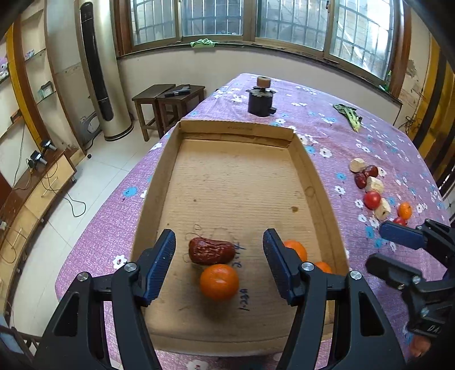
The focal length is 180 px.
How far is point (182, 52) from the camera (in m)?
1.165
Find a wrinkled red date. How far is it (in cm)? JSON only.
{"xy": [206, 251], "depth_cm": 15.0}
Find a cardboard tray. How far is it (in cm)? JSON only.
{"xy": [229, 181], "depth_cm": 23.8}
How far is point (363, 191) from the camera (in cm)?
24.0
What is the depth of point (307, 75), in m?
1.006
